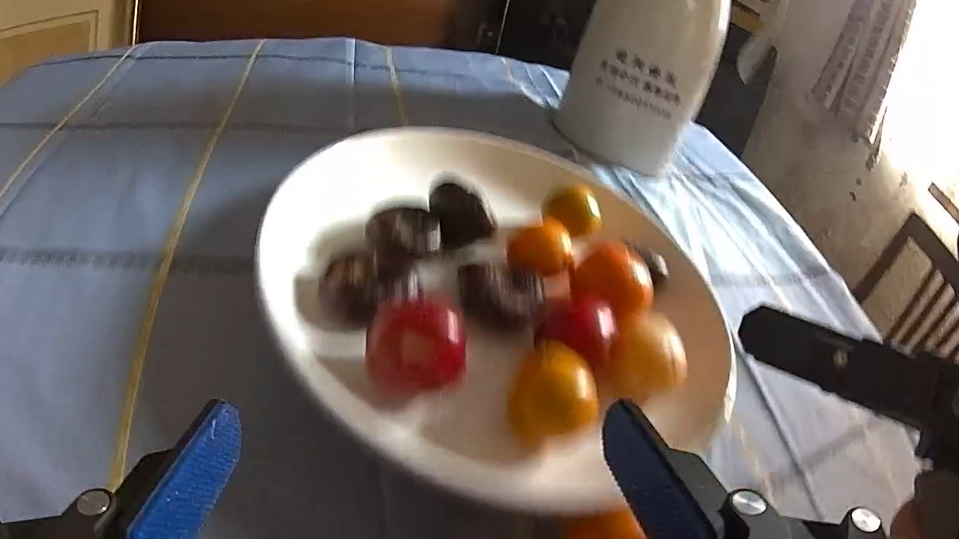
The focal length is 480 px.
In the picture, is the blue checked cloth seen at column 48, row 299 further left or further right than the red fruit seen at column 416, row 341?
left
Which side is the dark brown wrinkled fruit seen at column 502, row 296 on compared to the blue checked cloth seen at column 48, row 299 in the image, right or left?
right
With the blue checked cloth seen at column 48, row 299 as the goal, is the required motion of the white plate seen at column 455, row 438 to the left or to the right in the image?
left
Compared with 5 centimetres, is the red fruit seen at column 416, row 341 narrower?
Yes.
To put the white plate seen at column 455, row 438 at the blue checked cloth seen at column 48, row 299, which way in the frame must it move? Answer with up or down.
up
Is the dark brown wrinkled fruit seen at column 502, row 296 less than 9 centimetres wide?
Yes.
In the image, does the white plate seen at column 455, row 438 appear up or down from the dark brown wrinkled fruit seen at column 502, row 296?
down
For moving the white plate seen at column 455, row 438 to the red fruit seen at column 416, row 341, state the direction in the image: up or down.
up
